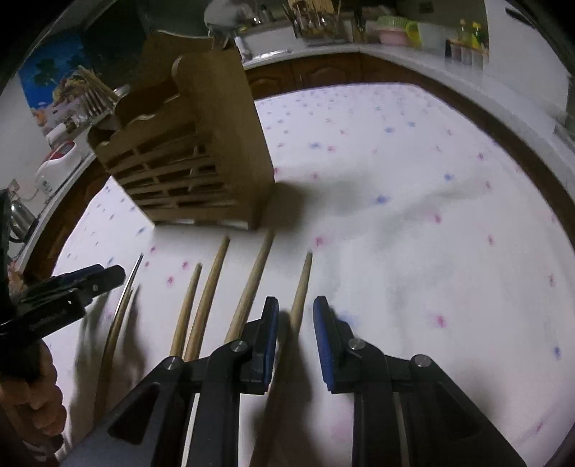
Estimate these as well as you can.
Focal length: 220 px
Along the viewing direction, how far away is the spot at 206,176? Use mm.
About 138 millimetres from the camera.

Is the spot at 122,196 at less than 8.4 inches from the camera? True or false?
False

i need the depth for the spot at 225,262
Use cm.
16.2 centimetres.

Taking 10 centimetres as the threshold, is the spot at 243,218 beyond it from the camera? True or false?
True

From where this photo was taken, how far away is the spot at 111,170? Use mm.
I'd estimate 150 millimetres.

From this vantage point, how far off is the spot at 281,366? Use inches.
The camera is 4.3 inches from the spot at 281,366.

